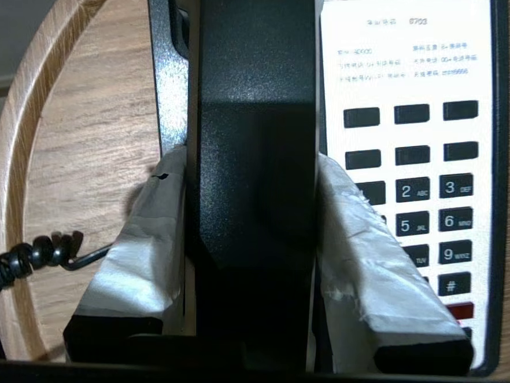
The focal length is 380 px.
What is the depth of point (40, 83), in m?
0.191
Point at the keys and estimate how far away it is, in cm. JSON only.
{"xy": [426, 192], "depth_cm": 18.3}
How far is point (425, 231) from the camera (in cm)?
18.2
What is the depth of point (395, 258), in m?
0.073
